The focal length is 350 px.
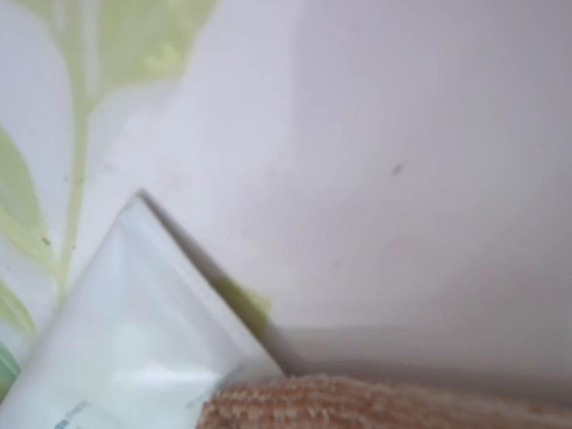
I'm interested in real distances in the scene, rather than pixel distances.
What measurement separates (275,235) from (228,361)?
1.29 inches

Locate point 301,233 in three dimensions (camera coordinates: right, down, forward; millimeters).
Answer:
(3, 4, 67)

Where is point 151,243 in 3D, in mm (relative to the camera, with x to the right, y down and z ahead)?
(-30, 6, 78)

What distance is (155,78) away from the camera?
0.065 metres

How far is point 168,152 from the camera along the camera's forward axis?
0.070m

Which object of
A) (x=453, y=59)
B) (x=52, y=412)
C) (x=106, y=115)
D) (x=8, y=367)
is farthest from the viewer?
(x=8, y=367)

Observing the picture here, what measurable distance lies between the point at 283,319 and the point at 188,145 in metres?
0.038

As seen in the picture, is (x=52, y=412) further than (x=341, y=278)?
Yes

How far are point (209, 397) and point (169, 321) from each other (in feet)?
0.071

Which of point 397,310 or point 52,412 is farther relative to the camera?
point 52,412

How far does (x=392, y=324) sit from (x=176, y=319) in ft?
0.160

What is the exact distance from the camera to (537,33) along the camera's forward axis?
4.6 cm

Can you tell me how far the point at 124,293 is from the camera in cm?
8.4

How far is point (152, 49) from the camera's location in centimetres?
6.4

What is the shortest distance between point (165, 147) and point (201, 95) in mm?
13

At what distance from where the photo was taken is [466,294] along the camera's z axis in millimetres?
60

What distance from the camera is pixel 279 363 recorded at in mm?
80

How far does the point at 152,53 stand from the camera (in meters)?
0.064

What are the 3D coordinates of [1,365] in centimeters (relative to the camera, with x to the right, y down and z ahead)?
(-10.8, 5.3, 12.7)

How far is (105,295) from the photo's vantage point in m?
0.086

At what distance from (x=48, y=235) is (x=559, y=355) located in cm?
11.5

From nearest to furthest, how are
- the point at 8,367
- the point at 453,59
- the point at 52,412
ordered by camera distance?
1. the point at 453,59
2. the point at 52,412
3. the point at 8,367
